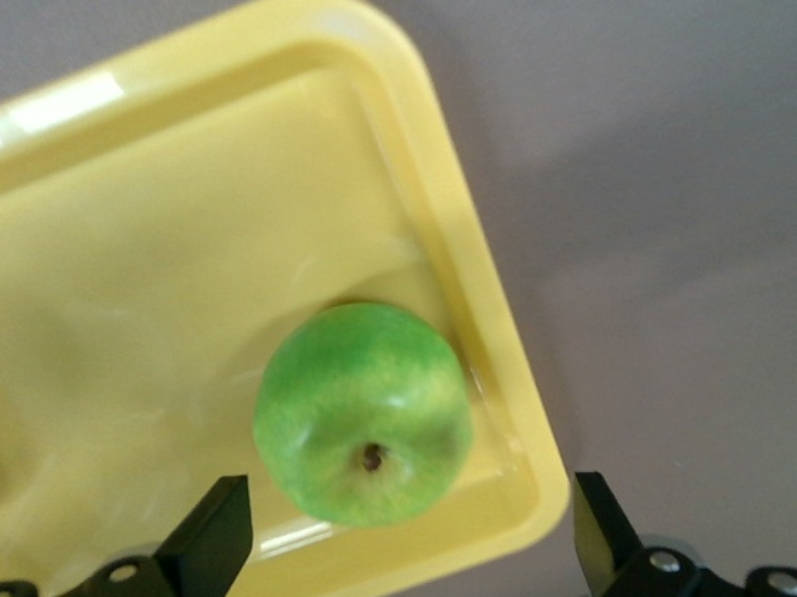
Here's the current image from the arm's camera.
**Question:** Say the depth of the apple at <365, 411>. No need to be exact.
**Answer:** about 18 cm

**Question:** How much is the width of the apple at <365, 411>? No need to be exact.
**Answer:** about 8 cm

